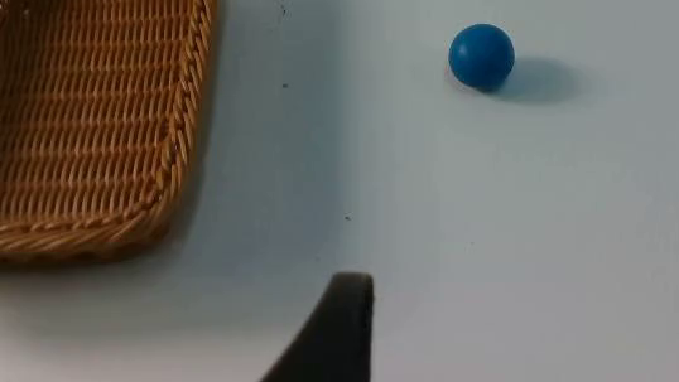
The true width of the blue ball is 1.7 in.
